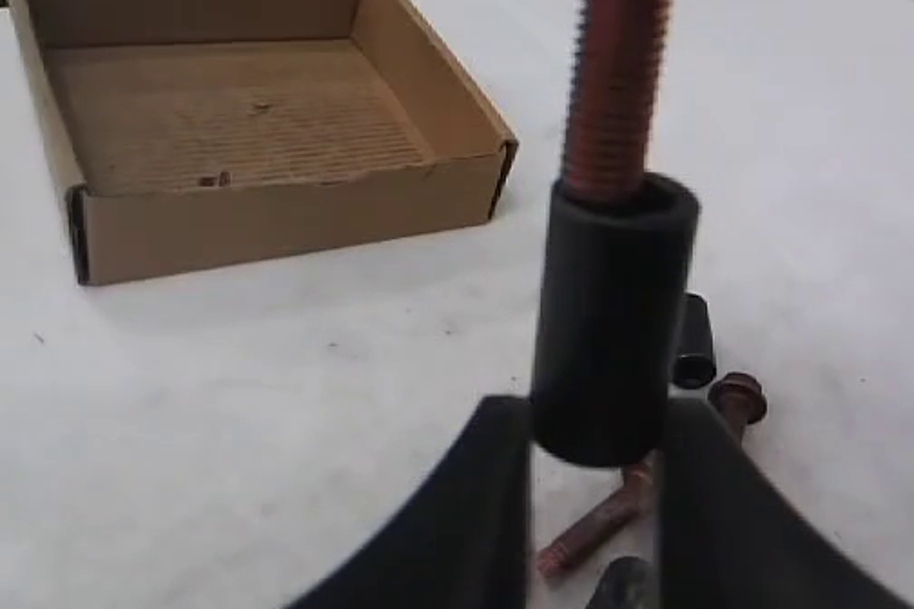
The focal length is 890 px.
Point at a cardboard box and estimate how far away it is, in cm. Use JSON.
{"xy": [436, 98], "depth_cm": 39.0}
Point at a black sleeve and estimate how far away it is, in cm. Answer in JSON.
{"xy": [613, 314], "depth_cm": 10.3}
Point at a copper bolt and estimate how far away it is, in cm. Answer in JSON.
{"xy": [626, 42], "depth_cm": 9.1}
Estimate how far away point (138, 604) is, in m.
0.214
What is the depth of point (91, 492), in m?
0.232
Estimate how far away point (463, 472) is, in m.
0.093
